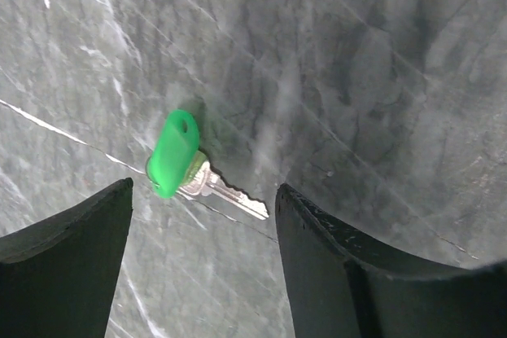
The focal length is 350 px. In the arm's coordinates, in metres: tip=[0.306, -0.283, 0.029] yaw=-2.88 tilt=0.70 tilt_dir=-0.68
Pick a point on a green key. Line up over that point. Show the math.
Green key: at (173, 155)
Where the gripper would land: (220, 175)
Offset right in the picture ≈ -0.017 m
Offset up in the picture ≈ 0.012 m
Picture right, in the arm's axes = (cos(yaw), sin(yaw)) = (cos(-2.88), sin(-2.88)) = (-0.966, -0.259)
Picture up, in the arm's axes = (-sin(yaw), cos(yaw)) = (0.259, -0.966)
Move = offset right × picture right + offset up × picture up = -0.017 × (-0.966, -0.259) + 0.012 × (0.259, -0.966) = (0.020, -0.007) m
Target = tip + move = (0.306, -0.283) + (0.020, -0.007) = (0.326, -0.290) m
Length of the move = √(0.020² + (-0.007)²) = 0.021 m
Lined up before the move (within 0.02 m)? 0.021 ≥ 0.02, so no
